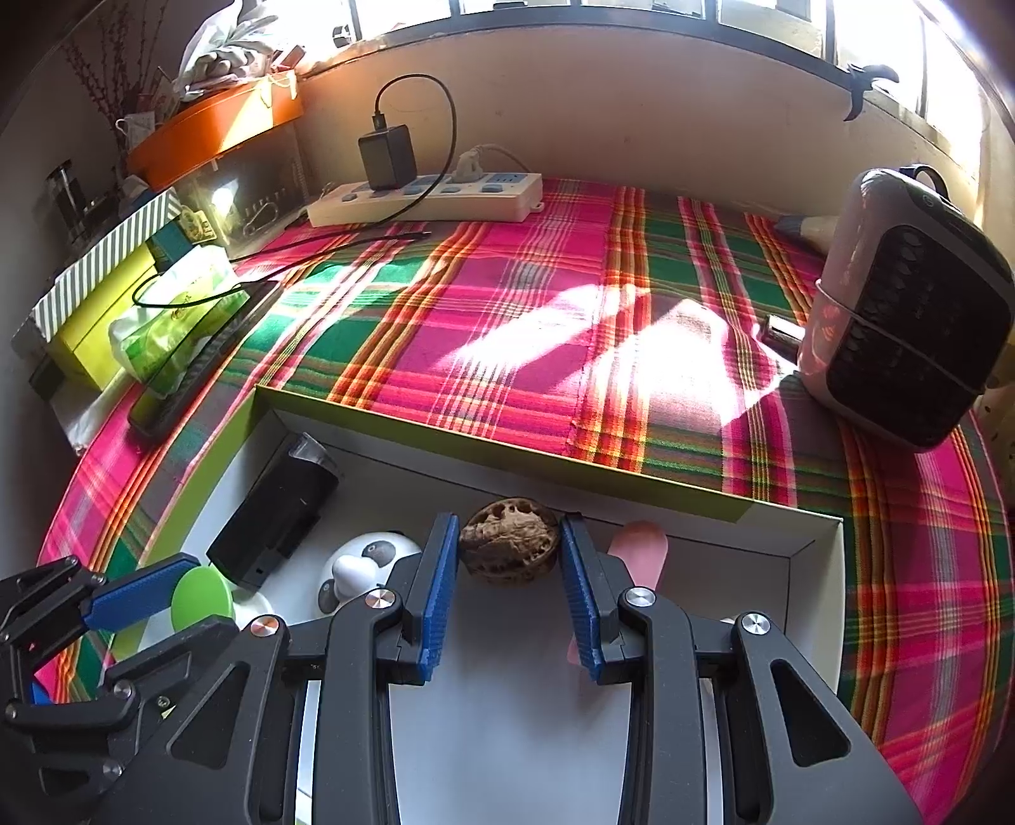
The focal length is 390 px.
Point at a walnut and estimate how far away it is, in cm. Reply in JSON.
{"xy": [509, 542], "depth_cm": 10.9}
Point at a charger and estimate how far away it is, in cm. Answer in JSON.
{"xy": [386, 150], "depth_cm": 29.5}
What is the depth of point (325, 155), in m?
0.412
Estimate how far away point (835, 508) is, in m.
0.126
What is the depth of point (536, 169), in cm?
37.8
